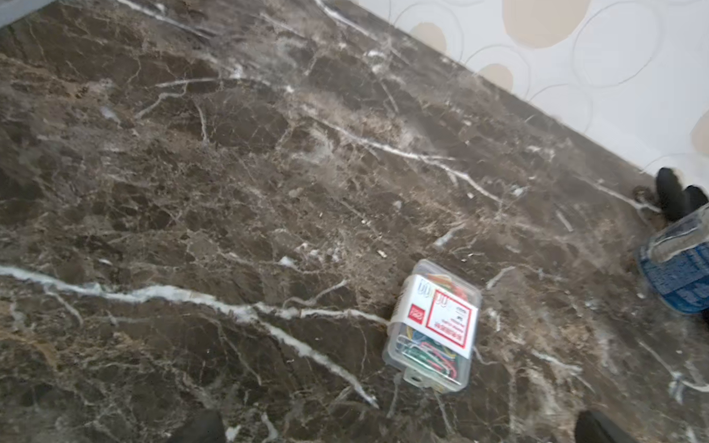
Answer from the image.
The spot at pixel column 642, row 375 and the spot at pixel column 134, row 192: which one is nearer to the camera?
spot at pixel column 134, row 192

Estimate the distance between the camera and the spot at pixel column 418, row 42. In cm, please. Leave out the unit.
45.6

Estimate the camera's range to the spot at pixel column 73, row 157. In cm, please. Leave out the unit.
23.4

